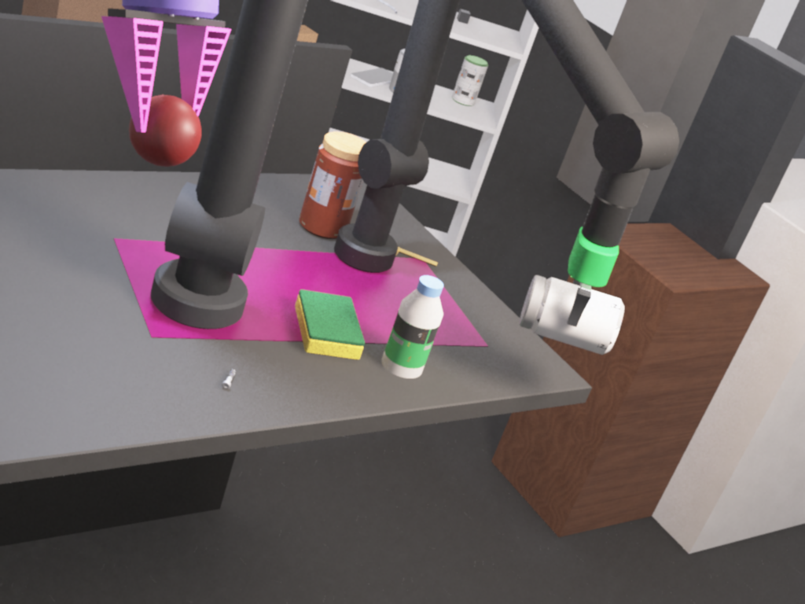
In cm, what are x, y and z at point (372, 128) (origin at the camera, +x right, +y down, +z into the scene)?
(-12.0, -68.8, 469.9)

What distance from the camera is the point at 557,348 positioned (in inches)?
108.00

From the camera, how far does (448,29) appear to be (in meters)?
1.537

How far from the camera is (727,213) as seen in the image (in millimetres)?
2649

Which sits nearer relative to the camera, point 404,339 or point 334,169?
point 404,339

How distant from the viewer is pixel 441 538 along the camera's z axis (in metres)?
2.647

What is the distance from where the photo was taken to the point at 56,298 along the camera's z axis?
1389 mm

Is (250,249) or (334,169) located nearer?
(250,249)

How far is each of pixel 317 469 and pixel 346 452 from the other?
0.111 m

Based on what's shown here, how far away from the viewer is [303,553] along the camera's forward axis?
247.2cm

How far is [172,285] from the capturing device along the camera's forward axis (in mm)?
1420

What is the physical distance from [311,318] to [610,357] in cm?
128.1

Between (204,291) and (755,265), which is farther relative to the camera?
(755,265)

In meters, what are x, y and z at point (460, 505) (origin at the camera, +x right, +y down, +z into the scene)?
(0.135, 0.476, 2.771)

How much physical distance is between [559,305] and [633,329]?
1.177 metres

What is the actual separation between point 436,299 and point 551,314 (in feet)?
0.456

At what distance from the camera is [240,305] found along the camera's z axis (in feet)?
4.724
